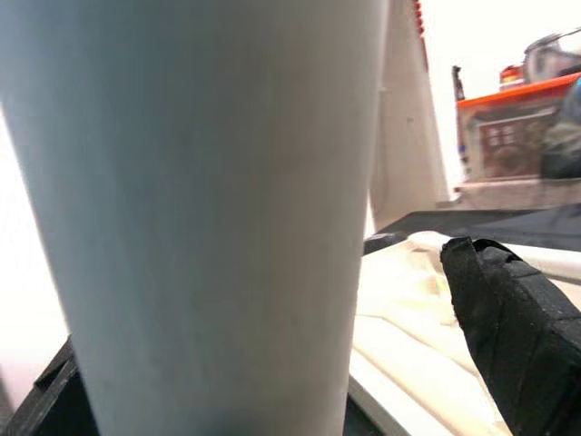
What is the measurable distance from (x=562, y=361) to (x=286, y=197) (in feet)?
0.19

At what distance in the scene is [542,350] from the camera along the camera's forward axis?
64 millimetres

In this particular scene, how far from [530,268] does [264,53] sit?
0.07m

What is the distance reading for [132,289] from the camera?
4.3cm

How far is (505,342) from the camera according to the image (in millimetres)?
74

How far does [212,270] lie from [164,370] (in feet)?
0.05

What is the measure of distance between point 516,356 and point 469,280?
0.066ft

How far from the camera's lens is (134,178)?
3.8 cm

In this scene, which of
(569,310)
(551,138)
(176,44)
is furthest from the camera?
(551,138)

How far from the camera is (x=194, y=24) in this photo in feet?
0.11

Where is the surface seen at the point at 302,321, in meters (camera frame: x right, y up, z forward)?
(0.002, -0.012, 0.044)

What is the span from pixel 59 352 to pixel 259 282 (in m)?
0.05

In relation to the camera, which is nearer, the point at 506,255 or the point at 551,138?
the point at 506,255

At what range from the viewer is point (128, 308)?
0.04 m

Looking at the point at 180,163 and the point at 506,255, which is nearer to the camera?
the point at 180,163

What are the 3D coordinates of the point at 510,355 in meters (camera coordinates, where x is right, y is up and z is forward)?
(0.044, -0.027, 0.072)

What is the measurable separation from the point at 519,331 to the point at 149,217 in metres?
0.07

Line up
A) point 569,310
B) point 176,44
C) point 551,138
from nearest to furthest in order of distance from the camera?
point 176,44
point 569,310
point 551,138

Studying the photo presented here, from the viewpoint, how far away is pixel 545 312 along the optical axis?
0.216ft

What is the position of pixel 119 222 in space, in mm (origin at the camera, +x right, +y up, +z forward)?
(-18, -1, 40)

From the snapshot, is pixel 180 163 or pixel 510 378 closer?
pixel 180 163

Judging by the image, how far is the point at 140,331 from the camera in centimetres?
4.5

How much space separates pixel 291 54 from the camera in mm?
34
